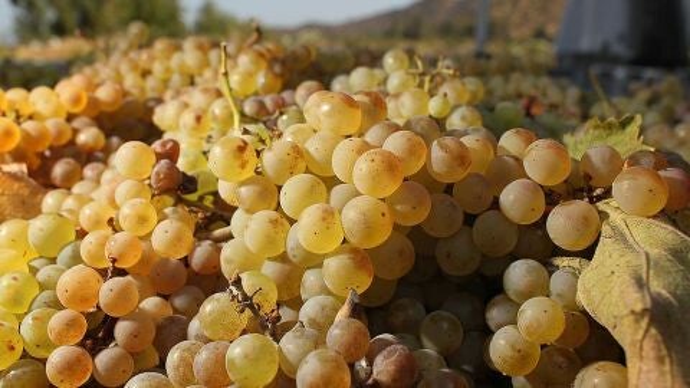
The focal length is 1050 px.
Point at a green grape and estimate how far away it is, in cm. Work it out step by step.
Position in the image: (332, 112)
Edges: (305, 104), (361, 119)
Apparent size = √((361 − 305)² + (119 − 104)²) = 58 px
Actual size ≈ 1.6 cm
Distance from the camera = focal length × actual size / apparent size = 1050 × 1.6 / 58 = 29.0 cm
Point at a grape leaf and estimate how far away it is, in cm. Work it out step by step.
Position in the image: (607, 135)
Edges: (564, 141), (638, 132)
Apparent size = √((638 − 564)² + (141 − 132)²) = 75 px
Actual size ≈ 2.3 cm
Distance from the camera = focal length × actual size / apparent size = 1050 × 2.3 / 75 = 32.2 cm
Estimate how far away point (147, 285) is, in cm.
29.4
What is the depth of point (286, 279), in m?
0.279
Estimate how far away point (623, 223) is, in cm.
26.4
